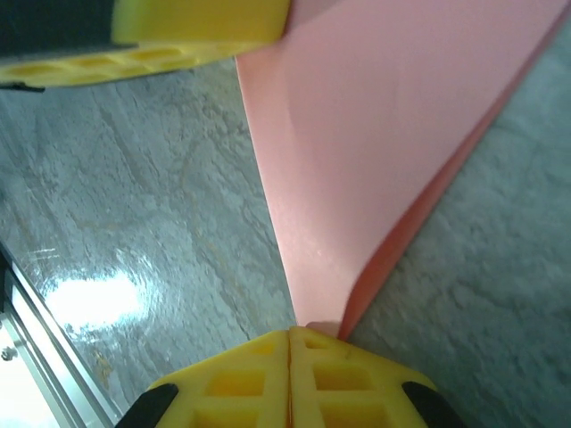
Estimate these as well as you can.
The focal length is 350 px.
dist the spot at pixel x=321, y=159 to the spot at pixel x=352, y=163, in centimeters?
0.8cm
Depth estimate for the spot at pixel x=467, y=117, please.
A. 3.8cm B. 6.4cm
B. 6.4cm
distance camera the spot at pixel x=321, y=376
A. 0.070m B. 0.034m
A. 0.070m
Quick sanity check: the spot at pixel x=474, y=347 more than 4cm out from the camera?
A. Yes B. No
A. Yes
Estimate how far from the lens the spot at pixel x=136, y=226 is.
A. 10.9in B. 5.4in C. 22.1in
B. 5.4in
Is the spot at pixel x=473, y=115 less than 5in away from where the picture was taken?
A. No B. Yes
B. Yes
